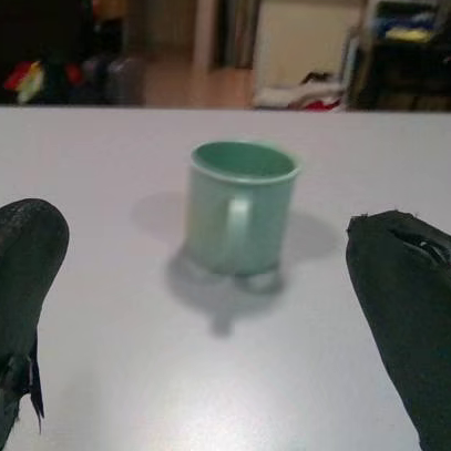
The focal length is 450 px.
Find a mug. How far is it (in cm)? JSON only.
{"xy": [241, 206], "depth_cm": 30.1}
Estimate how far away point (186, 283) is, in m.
0.32
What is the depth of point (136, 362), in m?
0.26
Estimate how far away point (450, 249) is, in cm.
7.3
